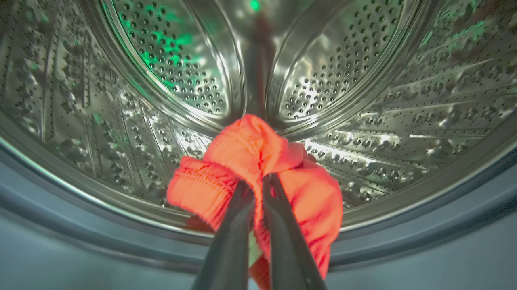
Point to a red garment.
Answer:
(258, 161)

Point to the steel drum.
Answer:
[363,81]

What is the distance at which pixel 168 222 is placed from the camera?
167 mm
